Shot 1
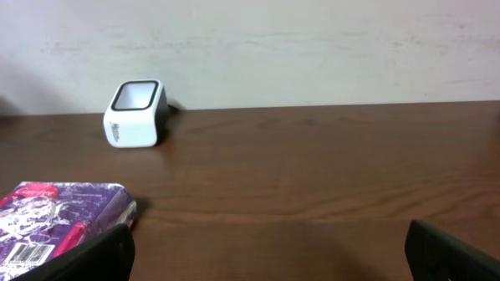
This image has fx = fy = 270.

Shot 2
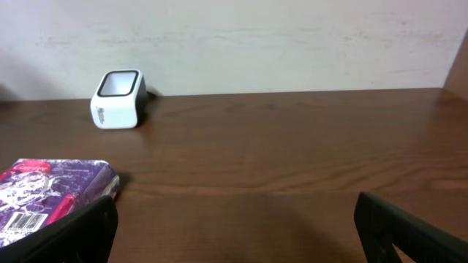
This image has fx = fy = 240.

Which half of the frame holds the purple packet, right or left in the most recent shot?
left

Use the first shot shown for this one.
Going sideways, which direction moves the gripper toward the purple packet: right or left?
left

